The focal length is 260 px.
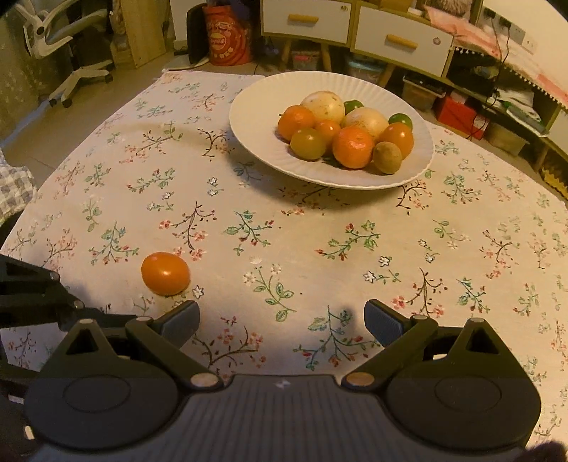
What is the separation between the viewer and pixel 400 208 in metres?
0.222

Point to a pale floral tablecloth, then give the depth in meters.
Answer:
(249, 227), 0.218 meters

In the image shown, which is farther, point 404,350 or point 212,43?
point 212,43

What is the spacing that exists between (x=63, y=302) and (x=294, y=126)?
9.16 inches

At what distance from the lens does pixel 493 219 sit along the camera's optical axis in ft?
0.728

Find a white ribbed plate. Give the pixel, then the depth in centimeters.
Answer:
(249, 117), 24.6 centimeters

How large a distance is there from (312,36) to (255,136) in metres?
0.960

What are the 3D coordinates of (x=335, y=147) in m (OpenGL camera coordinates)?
(0.047, 0.083, -0.219)

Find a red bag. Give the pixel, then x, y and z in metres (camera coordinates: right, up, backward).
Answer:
[227, 39], at (-0.262, 0.979, -0.987)

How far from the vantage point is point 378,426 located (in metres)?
0.038

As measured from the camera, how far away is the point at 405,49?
720 mm

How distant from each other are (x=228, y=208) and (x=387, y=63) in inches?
41.01

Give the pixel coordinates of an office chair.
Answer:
[71, 46]

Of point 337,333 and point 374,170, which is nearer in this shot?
point 337,333

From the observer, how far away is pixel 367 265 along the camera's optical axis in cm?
19.3

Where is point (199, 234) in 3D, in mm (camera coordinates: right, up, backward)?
(-68, 6, -213)

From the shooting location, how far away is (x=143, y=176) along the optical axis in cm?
24.7

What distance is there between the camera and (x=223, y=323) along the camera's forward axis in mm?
175

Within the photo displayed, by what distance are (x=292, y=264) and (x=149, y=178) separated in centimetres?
17.4

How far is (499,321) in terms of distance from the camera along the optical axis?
0.163m

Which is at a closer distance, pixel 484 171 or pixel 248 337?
pixel 248 337
